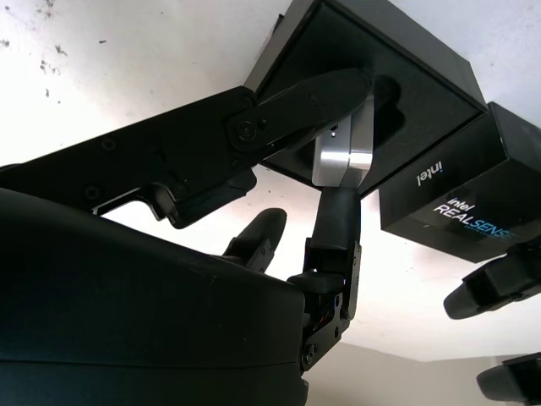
Where along the depth axis is the point at (357, 169), counting from the camera in millimeters? A rough figure will do.
Answer:
131
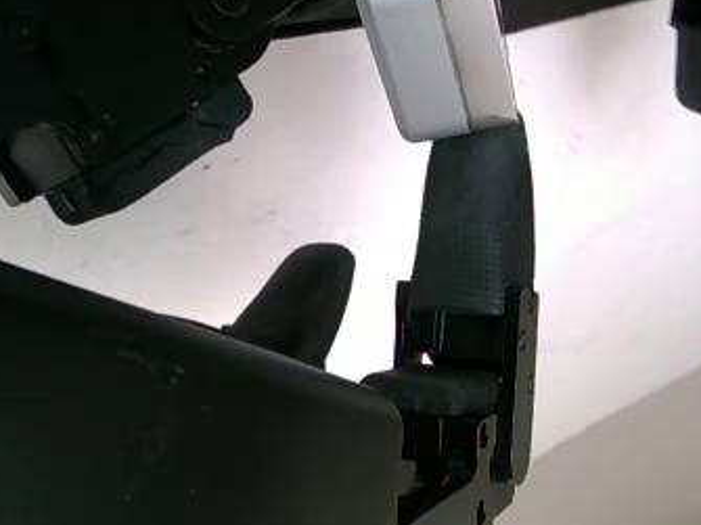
Where along the depth axis is the point at (645, 465), counting from the camera in millimeters? A rough figure will do.
Answer:
760
